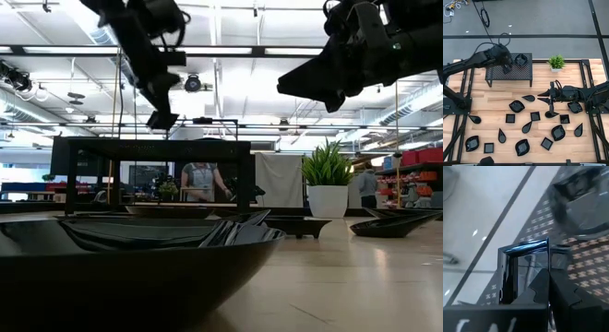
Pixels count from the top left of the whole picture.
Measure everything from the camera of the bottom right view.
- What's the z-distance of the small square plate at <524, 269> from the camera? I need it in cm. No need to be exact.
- 13 centimetres
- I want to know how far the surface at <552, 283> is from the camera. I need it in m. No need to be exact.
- 0.08 metres
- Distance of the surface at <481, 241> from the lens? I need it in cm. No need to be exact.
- 165 centimetres
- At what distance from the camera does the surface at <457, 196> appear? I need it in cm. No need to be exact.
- 208 centimetres
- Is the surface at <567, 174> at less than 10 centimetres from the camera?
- no
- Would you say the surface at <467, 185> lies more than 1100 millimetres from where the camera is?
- yes
